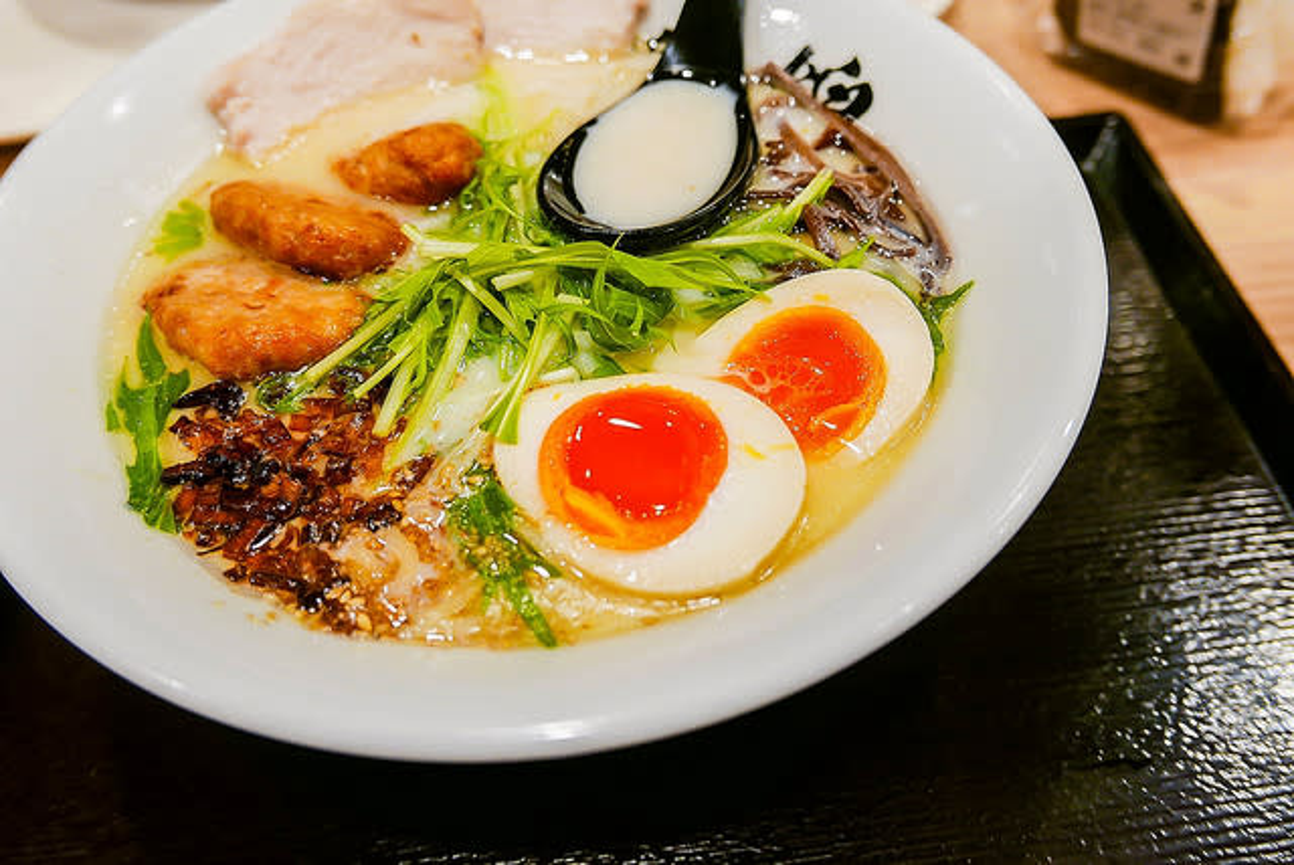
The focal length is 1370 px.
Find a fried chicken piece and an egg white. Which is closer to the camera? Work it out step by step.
Fried chicken piece: pixel (251, 316), depth ~ 27.3 cm
Egg white: pixel (720, 520), depth ~ 23.8 cm
Comparison: 23.8 < 27.3
Closer: egg white
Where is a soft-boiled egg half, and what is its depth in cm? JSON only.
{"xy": [656, 479], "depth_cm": 24.1}
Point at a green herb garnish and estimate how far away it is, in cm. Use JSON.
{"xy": [146, 425], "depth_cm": 26.4}
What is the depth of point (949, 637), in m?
0.268
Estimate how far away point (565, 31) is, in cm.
34.2
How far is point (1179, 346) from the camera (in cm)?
31.3
